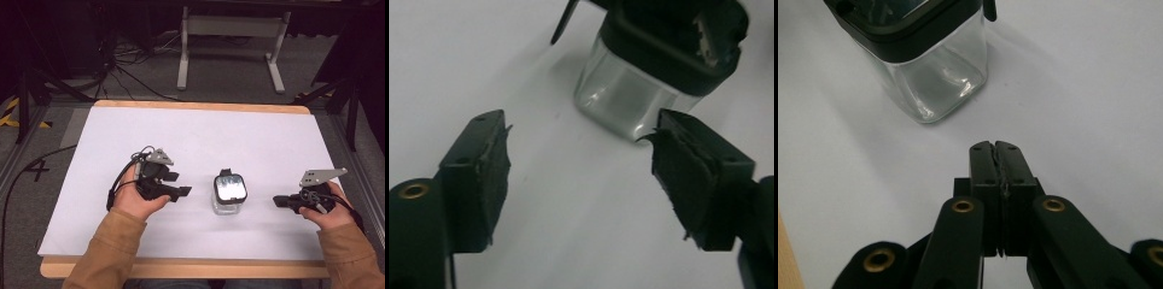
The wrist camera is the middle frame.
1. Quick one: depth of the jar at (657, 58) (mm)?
163 mm.
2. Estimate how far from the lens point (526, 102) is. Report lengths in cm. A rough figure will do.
Point (526, 102) sits about 23 cm away.
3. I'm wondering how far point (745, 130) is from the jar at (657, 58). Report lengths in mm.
Looks like 150 mm.
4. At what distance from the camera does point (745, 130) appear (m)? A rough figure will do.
0.27 m or so.
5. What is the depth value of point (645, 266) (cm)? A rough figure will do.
About 20 cm.
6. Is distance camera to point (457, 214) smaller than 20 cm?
yes
